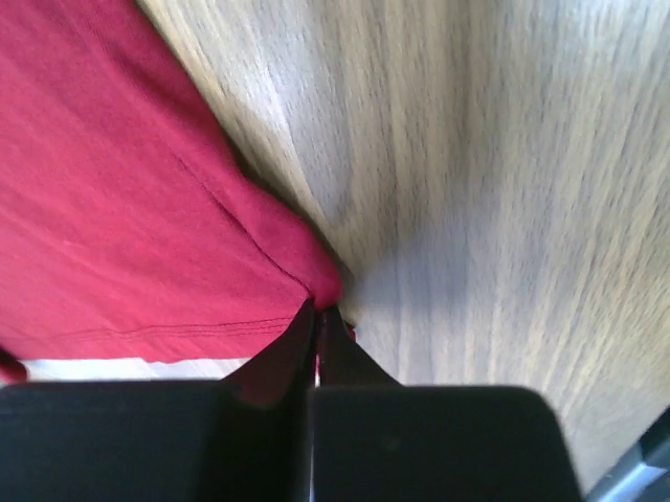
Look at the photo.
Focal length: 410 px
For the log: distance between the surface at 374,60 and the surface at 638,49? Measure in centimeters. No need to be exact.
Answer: 5 centimeters
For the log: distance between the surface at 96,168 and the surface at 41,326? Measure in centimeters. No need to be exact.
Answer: 17 centimeters
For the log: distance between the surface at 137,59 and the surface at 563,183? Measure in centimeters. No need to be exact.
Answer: 10 centimeters
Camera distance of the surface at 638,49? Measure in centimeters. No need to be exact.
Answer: 7 centimeters
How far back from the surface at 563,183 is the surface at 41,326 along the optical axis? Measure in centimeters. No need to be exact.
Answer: 15 centimeters
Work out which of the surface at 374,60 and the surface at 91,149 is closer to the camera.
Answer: the surface at 374,60
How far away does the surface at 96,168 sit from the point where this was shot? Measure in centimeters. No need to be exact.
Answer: 13 centimeters
